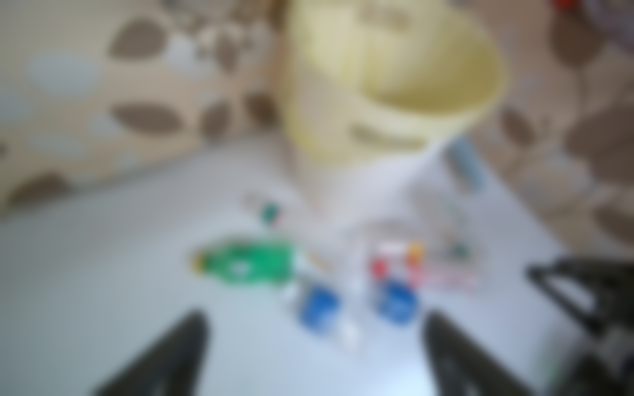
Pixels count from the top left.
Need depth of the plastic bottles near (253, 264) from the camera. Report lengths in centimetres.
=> 35.6
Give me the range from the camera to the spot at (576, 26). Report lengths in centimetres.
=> 43.8
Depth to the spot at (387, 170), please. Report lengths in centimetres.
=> 28.4
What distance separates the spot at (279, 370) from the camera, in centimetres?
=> 35.0
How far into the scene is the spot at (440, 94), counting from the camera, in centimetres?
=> 36.1
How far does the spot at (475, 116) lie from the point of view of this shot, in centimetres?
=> 22.4
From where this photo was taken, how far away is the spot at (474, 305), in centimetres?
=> 43.6
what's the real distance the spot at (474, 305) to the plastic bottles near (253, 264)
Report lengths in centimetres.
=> 43.2
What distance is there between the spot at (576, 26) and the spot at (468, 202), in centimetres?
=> 37.3
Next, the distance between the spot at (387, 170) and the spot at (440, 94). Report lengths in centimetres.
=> 18.4
